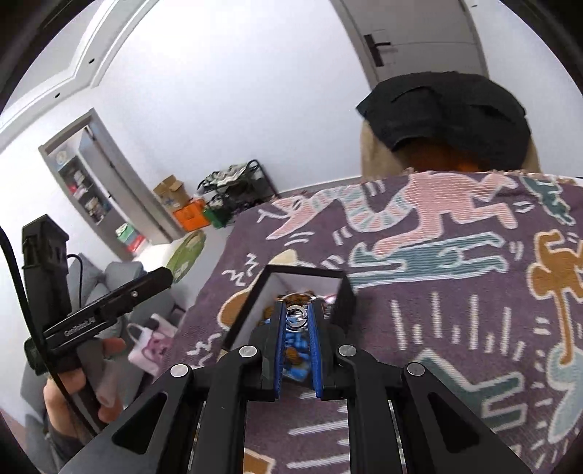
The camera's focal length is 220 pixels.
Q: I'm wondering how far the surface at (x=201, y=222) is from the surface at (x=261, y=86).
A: 5.4 ft
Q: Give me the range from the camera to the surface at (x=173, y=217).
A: 8.1 ft
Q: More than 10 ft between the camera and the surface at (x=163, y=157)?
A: no
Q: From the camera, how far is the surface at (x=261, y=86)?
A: 4.2 ft
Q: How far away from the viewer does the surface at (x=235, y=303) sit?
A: 1.1 ft
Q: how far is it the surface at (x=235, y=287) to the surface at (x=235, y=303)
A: 0.1 ft
